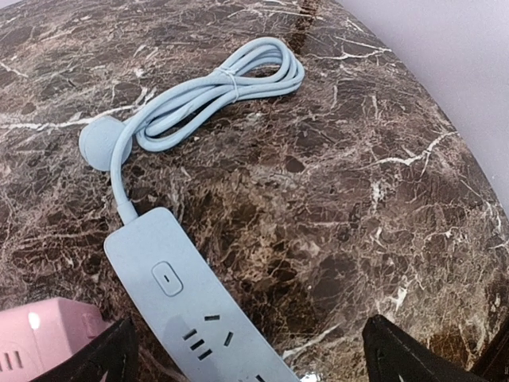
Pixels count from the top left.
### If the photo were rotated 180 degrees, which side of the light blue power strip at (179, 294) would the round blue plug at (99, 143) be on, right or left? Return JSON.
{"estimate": "right"}

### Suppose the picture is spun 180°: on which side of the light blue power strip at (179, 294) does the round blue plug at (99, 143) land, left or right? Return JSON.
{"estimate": "right"}

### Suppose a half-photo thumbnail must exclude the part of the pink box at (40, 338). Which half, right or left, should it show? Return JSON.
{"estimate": "right"}

